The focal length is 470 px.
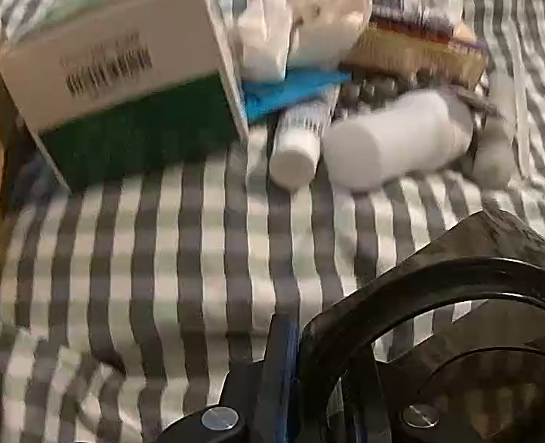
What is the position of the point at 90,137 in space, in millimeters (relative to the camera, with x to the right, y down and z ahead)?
(-78, -35, 185)

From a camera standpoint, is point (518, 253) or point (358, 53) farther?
point (358, 53)

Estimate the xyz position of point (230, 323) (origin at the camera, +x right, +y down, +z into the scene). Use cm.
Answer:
(-1.7, 3.9, 17.7)

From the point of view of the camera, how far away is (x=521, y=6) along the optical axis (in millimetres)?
329

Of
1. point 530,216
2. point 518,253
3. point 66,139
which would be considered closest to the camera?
point 518,253

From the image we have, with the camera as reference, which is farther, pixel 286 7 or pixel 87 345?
pixel 286 7

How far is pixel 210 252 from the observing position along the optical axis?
18.4cm

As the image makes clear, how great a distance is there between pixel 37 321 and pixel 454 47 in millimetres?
282

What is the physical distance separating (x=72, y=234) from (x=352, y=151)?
12.6 centimetres

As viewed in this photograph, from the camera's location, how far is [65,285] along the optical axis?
178 millimetres

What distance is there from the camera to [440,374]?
10.7cm

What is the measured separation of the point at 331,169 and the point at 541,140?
0.619ft

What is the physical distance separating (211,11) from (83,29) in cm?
5.0

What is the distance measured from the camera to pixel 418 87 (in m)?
0.239

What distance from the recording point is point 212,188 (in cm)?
19.9

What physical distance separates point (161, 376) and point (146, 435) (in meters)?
0.027

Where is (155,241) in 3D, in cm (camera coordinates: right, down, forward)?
(-4.8, 0.8, 18.6)

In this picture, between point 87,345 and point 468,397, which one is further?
point 87,345

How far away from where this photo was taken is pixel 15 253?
186 mm

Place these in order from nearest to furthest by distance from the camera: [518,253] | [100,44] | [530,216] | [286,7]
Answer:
[518,253]
[100,44]
[530,216]
[286,7]

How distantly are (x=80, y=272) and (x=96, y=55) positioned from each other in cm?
8.7

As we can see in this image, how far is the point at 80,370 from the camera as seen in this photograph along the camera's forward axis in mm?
165

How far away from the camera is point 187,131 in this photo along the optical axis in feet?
0.632
